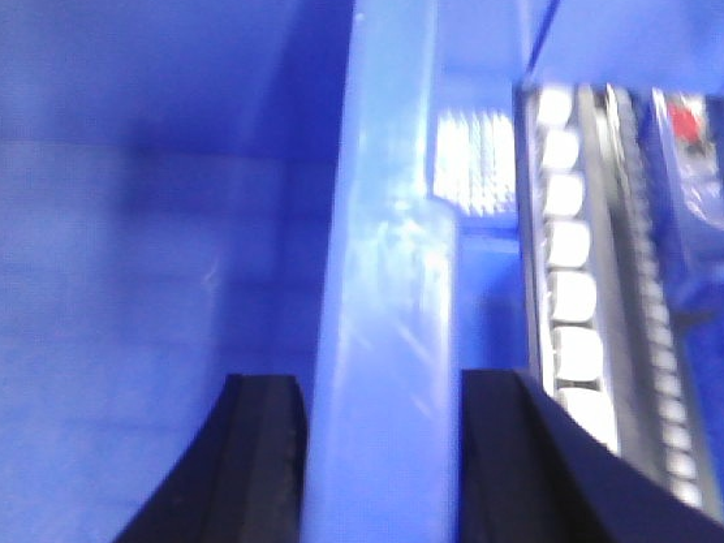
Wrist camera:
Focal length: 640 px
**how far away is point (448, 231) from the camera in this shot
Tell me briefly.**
The camera is separated from point (448, 231) by 4.5 in.

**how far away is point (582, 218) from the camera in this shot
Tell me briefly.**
The camera is separated from point (582, 218) by 16.0 in.

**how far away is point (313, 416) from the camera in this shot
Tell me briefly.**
The camera is separated from point (313, 416) by 4.1 in.

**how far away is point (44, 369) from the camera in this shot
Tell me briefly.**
The camera is separated from point (44, 369) by 10.3 in.

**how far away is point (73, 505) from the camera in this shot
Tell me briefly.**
The camera is separated from point (73, 505) by 9.7 in.

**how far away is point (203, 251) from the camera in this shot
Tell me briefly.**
The camera is separated from point (203, 251) by 11.0 in.

